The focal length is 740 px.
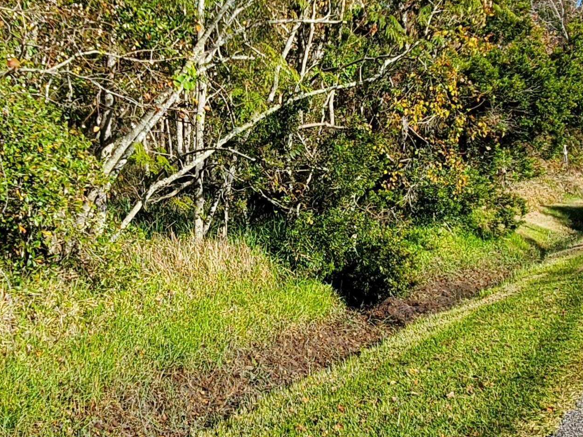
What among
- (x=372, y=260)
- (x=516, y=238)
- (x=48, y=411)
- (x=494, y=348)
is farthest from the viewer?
(x=516, y=238)

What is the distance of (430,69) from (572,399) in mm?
10091

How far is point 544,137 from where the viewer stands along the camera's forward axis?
20373mm

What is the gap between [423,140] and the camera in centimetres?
1653

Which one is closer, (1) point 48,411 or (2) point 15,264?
(1) point 48,411

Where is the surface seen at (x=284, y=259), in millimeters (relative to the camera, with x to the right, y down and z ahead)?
(-139, 665, 12730)

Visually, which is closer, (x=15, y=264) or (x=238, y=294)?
(x=15, y=264)

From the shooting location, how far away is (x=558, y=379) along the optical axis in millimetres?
6476

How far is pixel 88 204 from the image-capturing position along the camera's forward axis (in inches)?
314

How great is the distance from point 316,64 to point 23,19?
22.0 ft

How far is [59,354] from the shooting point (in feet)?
23.6

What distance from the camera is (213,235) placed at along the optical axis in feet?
42.8

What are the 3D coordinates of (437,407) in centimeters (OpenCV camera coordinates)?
(112, 145, 597)

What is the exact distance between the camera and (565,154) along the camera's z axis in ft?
106

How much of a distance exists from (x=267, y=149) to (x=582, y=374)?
24.0 ft

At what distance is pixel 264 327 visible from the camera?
9910 millimetres

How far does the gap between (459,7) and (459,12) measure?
0.25m

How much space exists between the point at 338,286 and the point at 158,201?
3.68 m

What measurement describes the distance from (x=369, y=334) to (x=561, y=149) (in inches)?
638

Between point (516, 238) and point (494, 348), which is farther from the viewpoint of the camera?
point (516, 238)

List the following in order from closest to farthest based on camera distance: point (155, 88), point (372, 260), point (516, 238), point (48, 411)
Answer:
point (48, 411), point (155, 88), point (372, 260), point (516, 238)

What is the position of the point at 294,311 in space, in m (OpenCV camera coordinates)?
(0.02, 1.33, 10.96)

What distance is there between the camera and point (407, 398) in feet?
20.6
